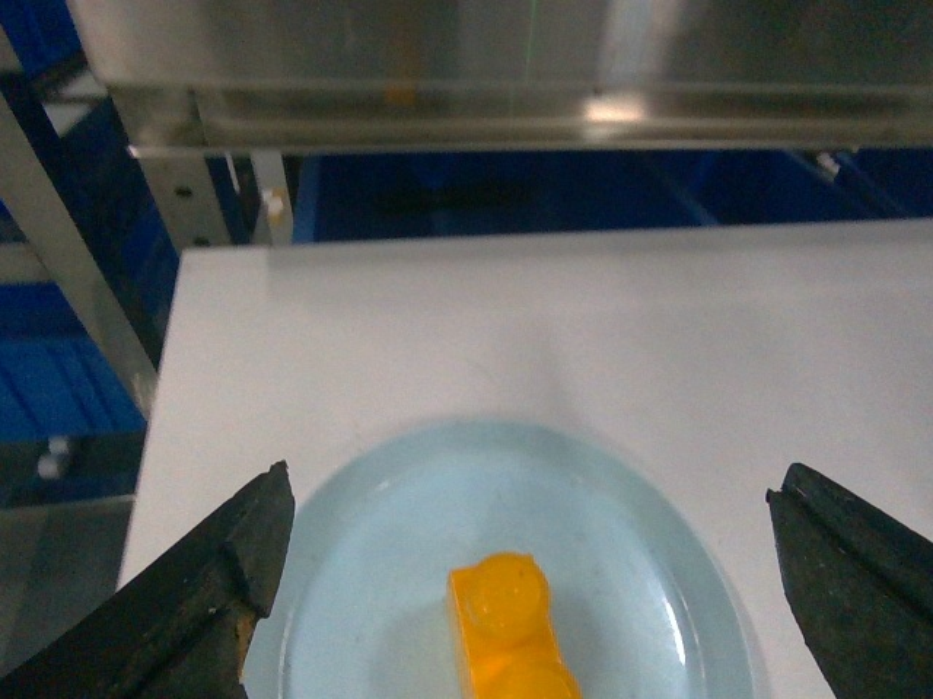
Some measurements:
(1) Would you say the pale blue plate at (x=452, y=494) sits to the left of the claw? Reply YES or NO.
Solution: YES
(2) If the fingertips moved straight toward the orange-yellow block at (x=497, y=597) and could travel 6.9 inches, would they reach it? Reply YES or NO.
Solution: YES
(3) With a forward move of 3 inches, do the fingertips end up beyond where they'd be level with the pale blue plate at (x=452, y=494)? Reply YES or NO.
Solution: NO
